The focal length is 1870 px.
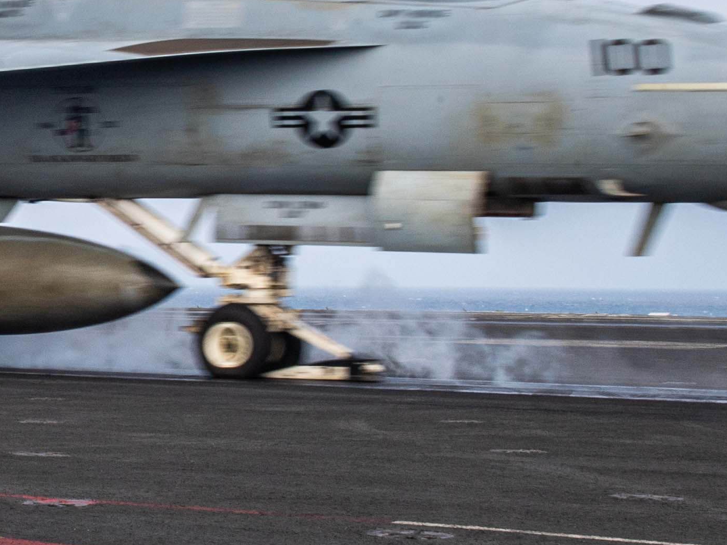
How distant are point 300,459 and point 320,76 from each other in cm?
549

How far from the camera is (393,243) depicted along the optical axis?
12616 mm

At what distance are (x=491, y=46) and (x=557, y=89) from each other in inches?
21.5

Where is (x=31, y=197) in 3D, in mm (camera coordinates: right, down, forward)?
(-2532, -562, 14258)

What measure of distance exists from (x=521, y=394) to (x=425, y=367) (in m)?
3.49

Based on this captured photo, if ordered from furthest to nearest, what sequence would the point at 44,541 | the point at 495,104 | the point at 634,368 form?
the point at 634,368 > the point at 495,104 > the point at 44,541

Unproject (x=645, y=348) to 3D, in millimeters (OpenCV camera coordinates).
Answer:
(2921, 781, 20958)

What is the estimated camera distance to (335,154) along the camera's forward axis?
42.6 feet

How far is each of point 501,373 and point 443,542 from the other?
10.5 m

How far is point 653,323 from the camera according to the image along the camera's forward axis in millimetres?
30918

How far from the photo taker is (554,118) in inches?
485

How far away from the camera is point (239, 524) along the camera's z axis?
18.9ft

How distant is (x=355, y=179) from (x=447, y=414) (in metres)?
3.08

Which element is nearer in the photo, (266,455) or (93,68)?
(266,455)

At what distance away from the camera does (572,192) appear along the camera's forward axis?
1283 centimetres

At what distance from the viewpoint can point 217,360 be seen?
43.9ft

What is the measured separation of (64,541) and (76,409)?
5.13 m

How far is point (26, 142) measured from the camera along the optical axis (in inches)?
544

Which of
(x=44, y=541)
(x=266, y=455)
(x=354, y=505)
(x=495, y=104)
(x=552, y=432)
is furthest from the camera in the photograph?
(x=495, y=104)

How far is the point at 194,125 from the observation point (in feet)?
43.6

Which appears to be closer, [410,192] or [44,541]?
[44,541]

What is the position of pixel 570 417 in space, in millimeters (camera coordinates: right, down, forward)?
(1062, 759, 10395)

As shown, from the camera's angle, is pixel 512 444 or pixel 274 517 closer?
pixel 274 517
